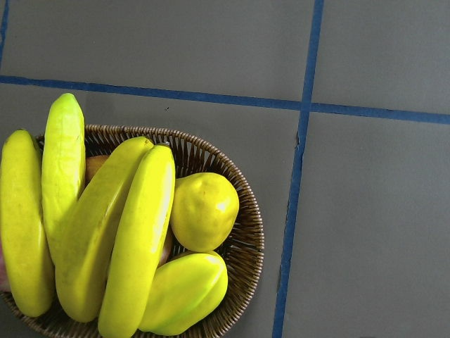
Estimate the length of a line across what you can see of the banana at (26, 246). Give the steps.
Actual size: about 18.1 cm
Edge pixels: (13, 132), (34, 316)
Size in pixels = sqrt((34 - 13)^2 + (316 - 132)^2) = 185 px
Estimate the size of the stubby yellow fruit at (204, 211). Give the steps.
Actual size: about 7.5 cm
Edge pixels: (199, 251), (210, 173)
Size in pixels = sqrt((210 - 199)^2 + (251 - 173)^2) = 79 px
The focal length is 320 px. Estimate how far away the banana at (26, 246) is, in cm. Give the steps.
Distance from the camera = focal length * actual size / size in pixels = 320 * 18.1 / 185 = 31.3 cm
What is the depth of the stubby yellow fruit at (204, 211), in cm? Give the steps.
Distance from the camera = focal length * actual size / size in pixels = 320 * 7.5 / 79 = 30.4 cm
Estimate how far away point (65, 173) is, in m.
0.303
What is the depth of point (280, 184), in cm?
36.1
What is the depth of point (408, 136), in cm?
34.3
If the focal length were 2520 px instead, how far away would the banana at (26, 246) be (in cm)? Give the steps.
Distance from the camera = focal length * actual size / size in pixels = 2520 * 18.1 / 185 = 246.6 cm
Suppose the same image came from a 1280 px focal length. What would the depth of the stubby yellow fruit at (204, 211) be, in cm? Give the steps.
Distance from the camera = focal length * actual size / size in pixels = 1280 * 7.5 / 79 = 121.5 cm
